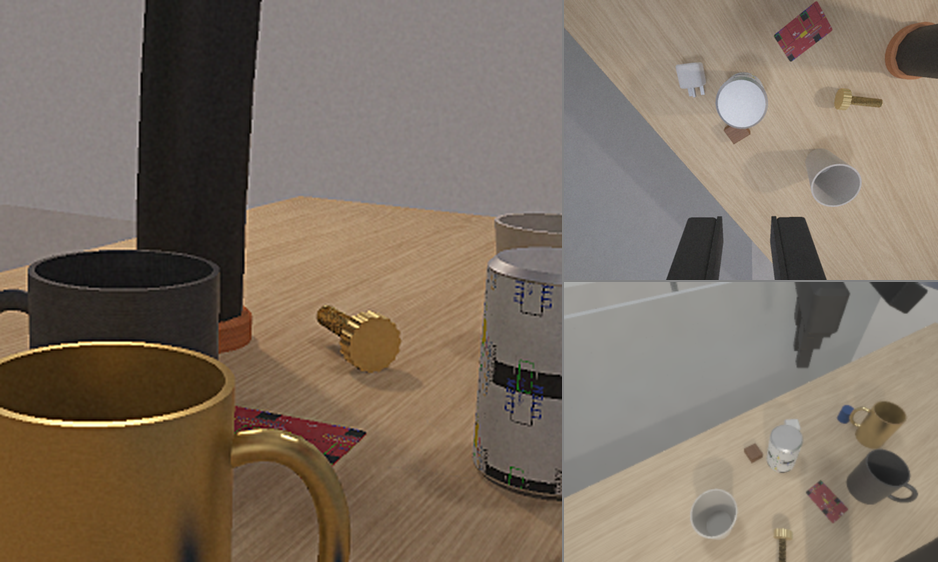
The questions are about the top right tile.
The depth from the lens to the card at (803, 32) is 35.9 centimetres.
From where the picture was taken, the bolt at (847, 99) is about 36.3 centimetres away.
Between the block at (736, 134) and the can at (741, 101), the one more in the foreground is the can.
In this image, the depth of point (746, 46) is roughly 36.7 centimetres.
